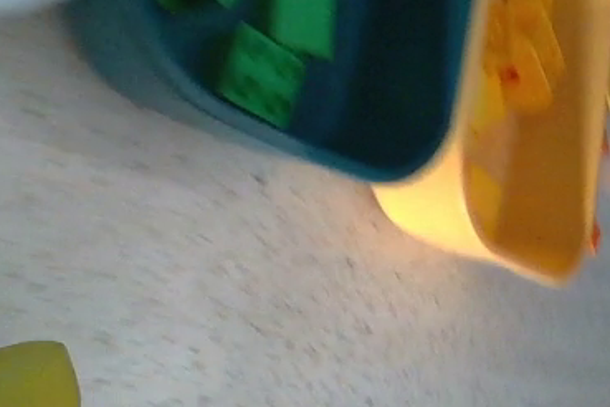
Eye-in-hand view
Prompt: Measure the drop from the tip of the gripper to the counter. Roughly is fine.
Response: Approx. 164 mm.

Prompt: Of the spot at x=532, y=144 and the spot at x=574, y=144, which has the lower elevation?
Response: The spot at x=532, y=144.

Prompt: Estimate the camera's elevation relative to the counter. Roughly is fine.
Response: Approx. 224 mm.

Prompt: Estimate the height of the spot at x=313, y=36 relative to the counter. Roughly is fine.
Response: Approx. 18 mm.

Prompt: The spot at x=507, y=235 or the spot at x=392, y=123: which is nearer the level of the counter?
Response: The spot at x=507, y=235.

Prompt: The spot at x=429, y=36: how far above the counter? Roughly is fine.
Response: Approx. 50 mm.

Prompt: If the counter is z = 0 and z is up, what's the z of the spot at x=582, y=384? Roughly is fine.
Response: Approx. 0 mm.

